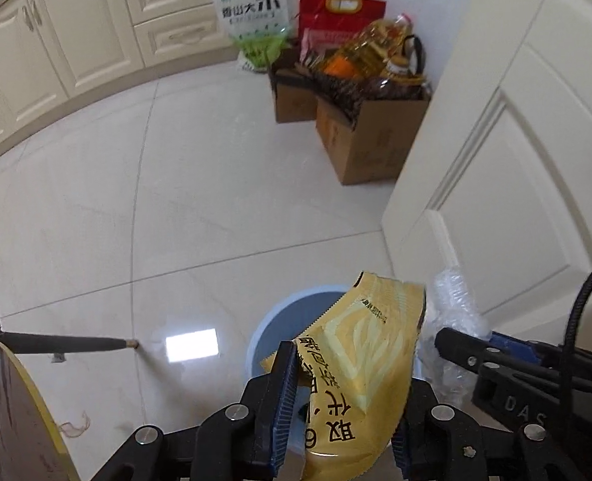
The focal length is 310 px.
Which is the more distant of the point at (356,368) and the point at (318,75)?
The point at (318,75).
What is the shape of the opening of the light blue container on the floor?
It is round.
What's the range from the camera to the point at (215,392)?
62.0 cm.
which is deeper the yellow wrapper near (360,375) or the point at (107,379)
The point at (107,379).
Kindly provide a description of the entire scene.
The scene is an indoor area with a glossy, pale tiled floor, cream cabinets along the upper left and a white panelled door on the right. In the foreground, a black gripper grasps a yellow wrapper bearing printed characters over a light blue container. Cardboard boxes, bottles of amber liquid and various packages are gathered in the background.
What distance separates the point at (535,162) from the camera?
26.2 cm.
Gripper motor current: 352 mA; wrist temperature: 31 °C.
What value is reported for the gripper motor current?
The reported gripper motor current is 352 mA.
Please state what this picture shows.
The picture shows a black robotic gripper holding a yellow printed wrapper above a round, light blue container on a tiled floor.
